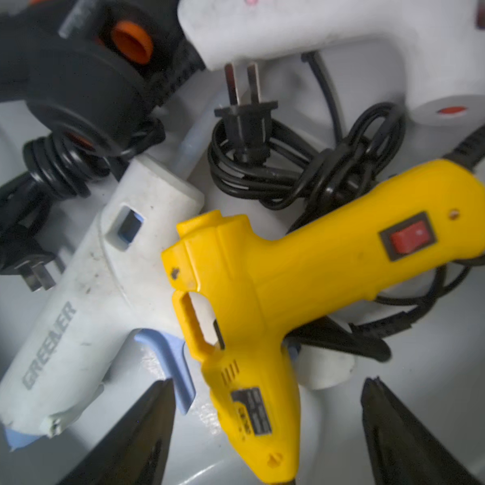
> Sweeping the blue trigger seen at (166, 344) away from the yellow glue gun means moving it which way in the image, right or left? Return JSON.
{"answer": "left"}
> After applying np.flipud to the image, which would appear lower, the yellow glue gun or the blue trigger? Return JSON.
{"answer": "the yellow glue gun"}
> What sign is the yellow glue gun's horizontal offset from centre if leftward counts as positive, negative or positive? Return JSON.
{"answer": "negative"}
> If the blue trigger were moved to exactly where the yellow glue gun is, would it look bigger in the photo? Return JSON.
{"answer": "yes"}
> Which side of the frame should the arm head for if it wants to touch the blue trigger: right or left? Return JSON.
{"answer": "left"}
> With image rows numbered from the top starting at zero, is the row number of the blue trigger larger than that of the yellow glue gun? Return JSON.
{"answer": "yes"}
